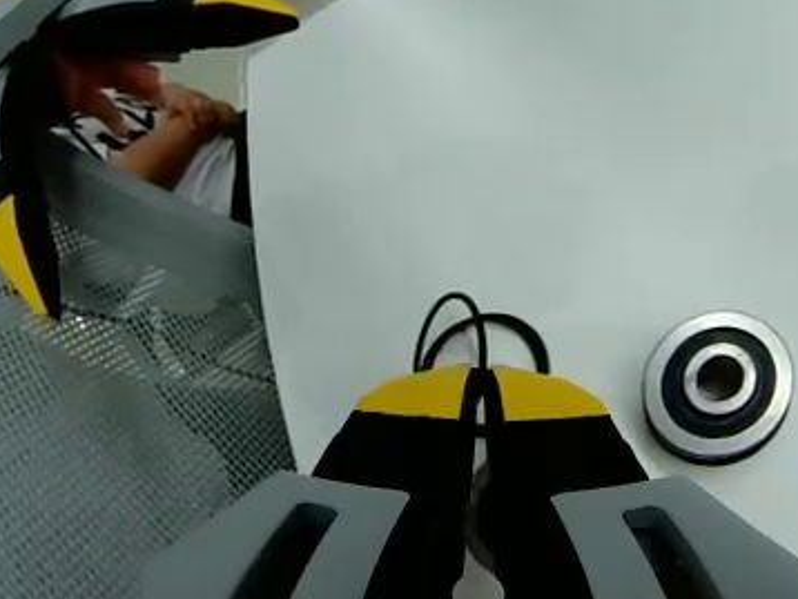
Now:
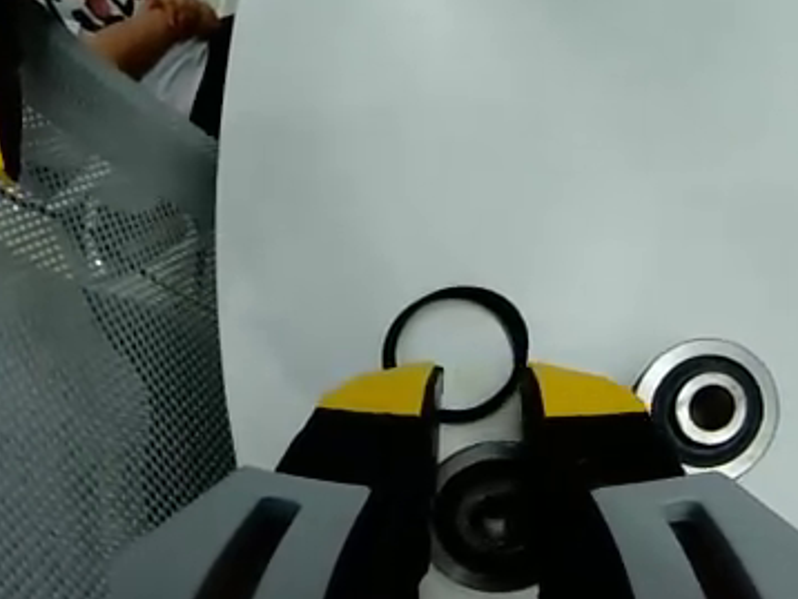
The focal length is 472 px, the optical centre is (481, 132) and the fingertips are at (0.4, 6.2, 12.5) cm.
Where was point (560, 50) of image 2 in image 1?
[544, 71]
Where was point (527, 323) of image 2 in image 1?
[540, 334]
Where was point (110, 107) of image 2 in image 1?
[150, 219]
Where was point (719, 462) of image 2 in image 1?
[734, 432]
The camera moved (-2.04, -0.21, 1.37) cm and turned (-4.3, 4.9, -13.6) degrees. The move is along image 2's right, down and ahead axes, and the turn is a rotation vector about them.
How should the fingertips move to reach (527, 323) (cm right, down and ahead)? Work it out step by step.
Same point in image 1: (540, 334)
Lens distortion: small
Without the rotation = (540, 334) rotated by (4.3, -4.9, 13.6) degrees = (455, 296)
Shift in x = 455 - 527 = -72 px
Pixels from centre = 455 - 481 = -26 px
Depth = (focal length · move right - pixels from centre · move ahead) / shift = (472 · (-2.04) - (-26) · 1.37) / (-72) = (-962.88 - (-35.62)) / (-72) = -927.26 / (-72) = 12.9 cm
Right of the camera ≈ 1.3 cm
Down from the camera ≈ 5.6 cm
From the fingertips = (right, down, depth) - fingertips = (1.3, 5.6, 12.9) - (0.4, 6.2, 12.5) = (0.9, -0.6, 0.4) cm
If I closed now, would that point be between the fingertips? yes
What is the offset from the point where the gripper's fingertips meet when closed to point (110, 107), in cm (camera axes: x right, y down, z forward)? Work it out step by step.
Same point in image 1: (150, 219)
Lens distortion: too large to triangulate
Depth by eye ≈ 17.6 cm
Right of the camera ≈ -17.9 cm
Down from the camera ≈ -1.2 cm
From the fingertips = (right, down, depth) - fingertips = (-17.9, -1.2, 17.6) - (0.4, 6.2, 12.5) = (-18.3, -7.4, 5.1) cm
If I closed now, would that point be between the fingertips? no
